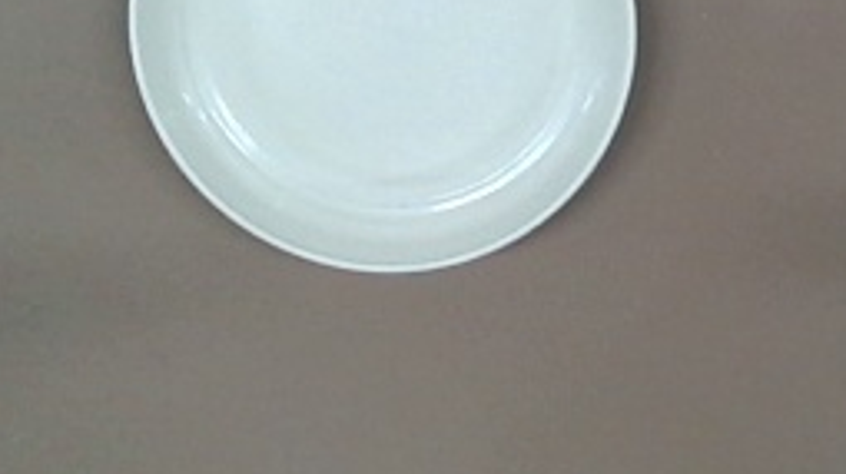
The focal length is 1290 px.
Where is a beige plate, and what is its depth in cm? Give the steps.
Location: (379, 24)
Endpoints: (127, 26), (635, 26)
Apparent size = 635 - 127 = 508 px
True size ≈ 19.9 cm
Distance = focal length · true size / apparent size = 1290 · 19.9 / 508 = 50.5 cm
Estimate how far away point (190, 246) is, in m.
0.55
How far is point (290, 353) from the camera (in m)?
0.56
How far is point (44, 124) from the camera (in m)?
0.54
